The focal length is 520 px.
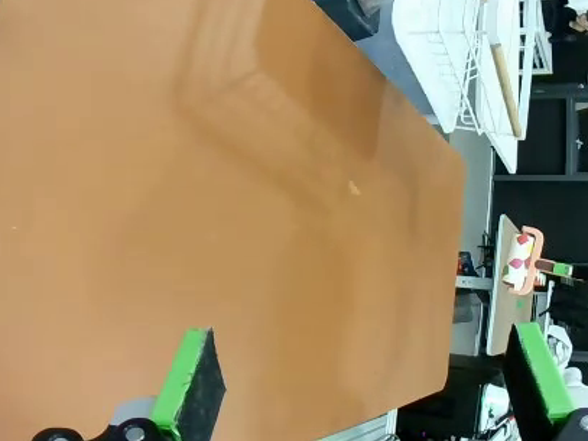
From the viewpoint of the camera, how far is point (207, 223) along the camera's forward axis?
0.53m

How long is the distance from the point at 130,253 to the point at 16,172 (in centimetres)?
13.0

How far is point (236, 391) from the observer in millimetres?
565

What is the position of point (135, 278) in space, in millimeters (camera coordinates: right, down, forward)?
(-141, 52, 450)

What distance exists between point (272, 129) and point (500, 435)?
2.01 m

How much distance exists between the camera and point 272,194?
0.61 meters

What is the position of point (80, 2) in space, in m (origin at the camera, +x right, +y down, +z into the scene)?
(-0.179, -0.174, 0.379)

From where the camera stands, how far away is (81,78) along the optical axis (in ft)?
1.28

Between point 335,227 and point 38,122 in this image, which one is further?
point 335,227

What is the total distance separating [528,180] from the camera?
12.820 feet

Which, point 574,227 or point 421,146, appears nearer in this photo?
point 421,146

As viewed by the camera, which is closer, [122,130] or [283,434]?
[122,130]

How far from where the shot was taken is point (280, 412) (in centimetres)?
63.6

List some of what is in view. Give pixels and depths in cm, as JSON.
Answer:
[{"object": "table", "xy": [185, 203], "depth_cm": 50.0}]

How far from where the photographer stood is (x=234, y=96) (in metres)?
0.55

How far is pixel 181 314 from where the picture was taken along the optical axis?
497mm

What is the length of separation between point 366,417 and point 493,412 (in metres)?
1.37

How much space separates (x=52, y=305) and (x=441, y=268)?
920 mm
